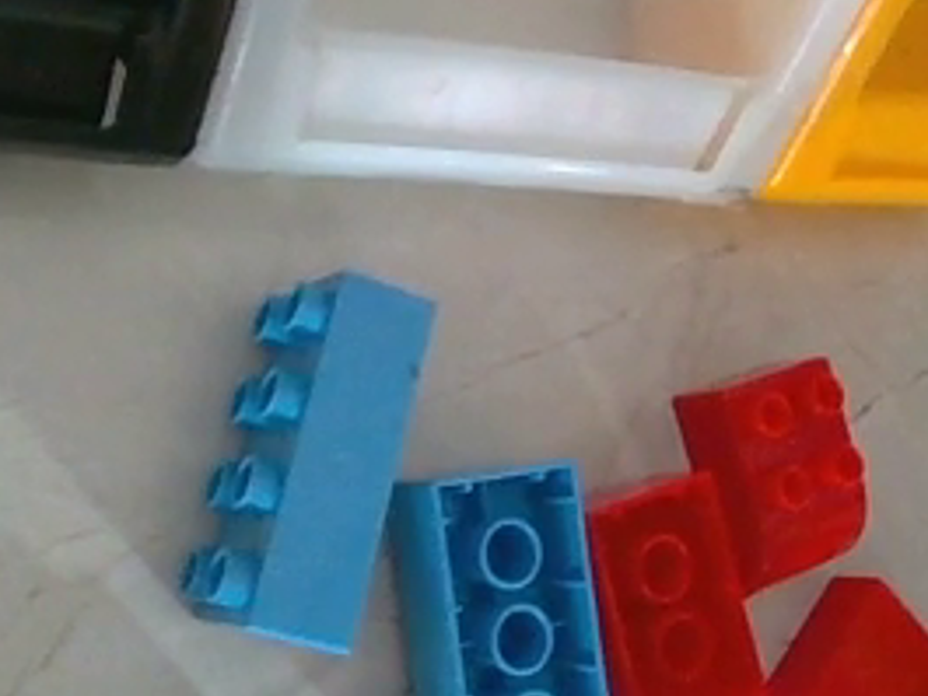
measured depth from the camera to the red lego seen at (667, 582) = 27.7 centimetres
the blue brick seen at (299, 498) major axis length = 6.2 centimetres
